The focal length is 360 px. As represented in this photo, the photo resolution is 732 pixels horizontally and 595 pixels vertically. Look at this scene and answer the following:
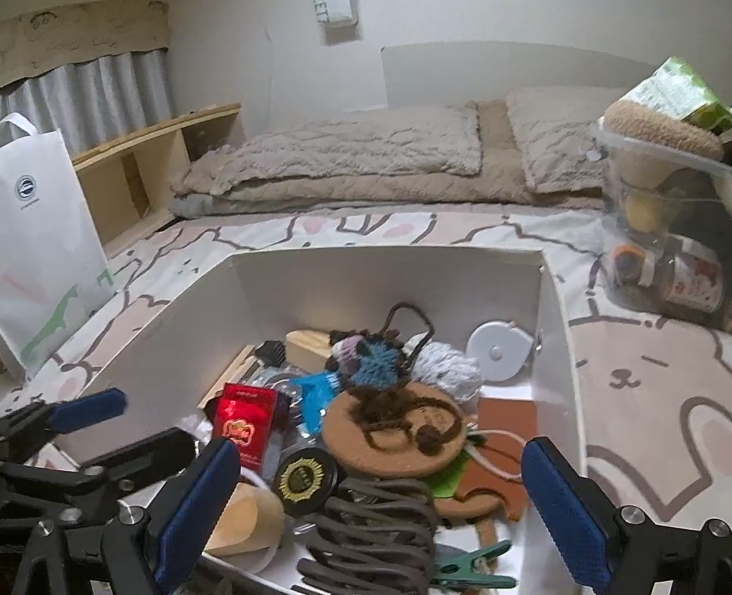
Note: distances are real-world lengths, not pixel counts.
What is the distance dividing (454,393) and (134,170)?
126.3 centimetres

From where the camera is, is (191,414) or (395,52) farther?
(395,52)

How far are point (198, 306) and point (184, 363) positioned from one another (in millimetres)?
56

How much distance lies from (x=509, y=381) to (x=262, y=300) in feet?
0.856

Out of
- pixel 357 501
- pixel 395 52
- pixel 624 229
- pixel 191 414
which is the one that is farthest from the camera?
pixel 395 52

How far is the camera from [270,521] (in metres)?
0.167

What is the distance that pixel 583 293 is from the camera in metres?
0.383

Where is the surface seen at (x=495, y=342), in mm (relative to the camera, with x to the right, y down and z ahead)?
(109, 36, 285)

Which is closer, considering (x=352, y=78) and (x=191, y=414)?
(x=191, y=414)

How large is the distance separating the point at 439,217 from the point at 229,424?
1.646 ft

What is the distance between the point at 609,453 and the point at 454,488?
13.4 cm

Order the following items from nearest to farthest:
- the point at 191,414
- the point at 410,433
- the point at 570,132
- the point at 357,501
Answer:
1. the point at 357,501
2. the point at 410,433
3. the point at 191,414
4. the point at 570,132

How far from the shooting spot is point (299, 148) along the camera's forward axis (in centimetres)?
80.4

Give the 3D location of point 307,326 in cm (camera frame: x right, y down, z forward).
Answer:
(-6.1, 3.0, 36.9)

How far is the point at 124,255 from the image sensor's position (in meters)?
0.747

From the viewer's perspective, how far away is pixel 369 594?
0.356 feet

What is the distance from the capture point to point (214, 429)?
0.797 feet

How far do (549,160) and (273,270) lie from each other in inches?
24.35

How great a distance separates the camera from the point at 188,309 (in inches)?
11.96

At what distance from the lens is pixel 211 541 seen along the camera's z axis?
0.161 metres

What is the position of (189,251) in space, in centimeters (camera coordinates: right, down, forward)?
(-37.4, -10.5, 69.0)

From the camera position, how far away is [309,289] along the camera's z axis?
34.5cm

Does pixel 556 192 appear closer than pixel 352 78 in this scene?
Yes
